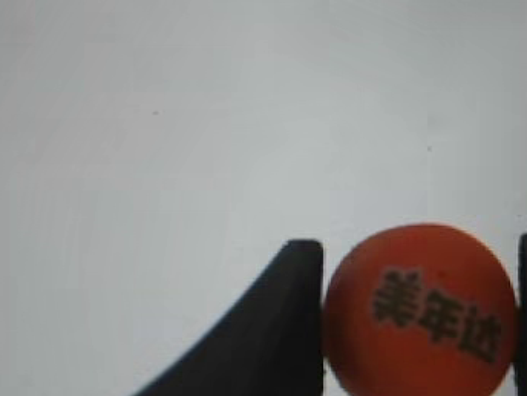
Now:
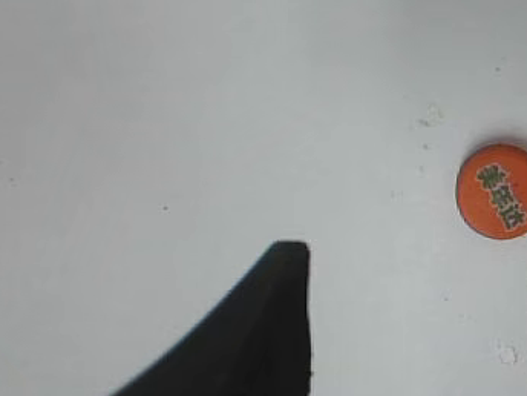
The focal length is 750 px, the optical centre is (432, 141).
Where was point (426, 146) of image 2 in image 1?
[432, 153]
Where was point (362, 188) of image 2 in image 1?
[362, 170]
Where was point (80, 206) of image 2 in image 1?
[88, 100]
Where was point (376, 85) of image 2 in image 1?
[407, 86]
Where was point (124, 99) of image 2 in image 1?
[170, 18]
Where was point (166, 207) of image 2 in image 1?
[173, 129]
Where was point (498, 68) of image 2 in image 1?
[518, 109]
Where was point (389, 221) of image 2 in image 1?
[376, 206]
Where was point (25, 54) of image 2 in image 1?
out of view
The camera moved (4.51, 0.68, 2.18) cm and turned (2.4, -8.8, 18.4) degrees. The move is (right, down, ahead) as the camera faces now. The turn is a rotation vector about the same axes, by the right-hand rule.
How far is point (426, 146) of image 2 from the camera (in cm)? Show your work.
In image 1: (432, 153)
Lens distortion: small
Corrected for the turn = (432, 153) rotated by (-2.4, 8.8, -18.4) degrees = (555, 165)
Shift in x = 555 - 426 = 129 px
Pixels from centre = 555 - 432 = 123 px
Depth = (focal length * move right - pixels from centre * move ahead) / shift = (750 * 4.51 - 123 * 2.18) / 129 = (3382.5 - 268.14) / 129 = 3114.36 / 129 = 24.1 cm
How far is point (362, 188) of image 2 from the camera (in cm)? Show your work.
In image 1: (362, 170)
Lens distortion: small
Corrected for the turn = (362, 170) rotated by (-2.4, 8.8, -18.4) degrees = (493, 203)
Shift in x = 493 - 362 = 131 px
Pixels from centre = 493 - 432 = 61 px
Depth = (focal length * move right - pixels from centre * move ahead) / shift = (750 * 4.51 - 61 * 2.18) / 131 = (3382.5 - 132.98) / 131 = 3249.52 / 131 = 24.8 cm
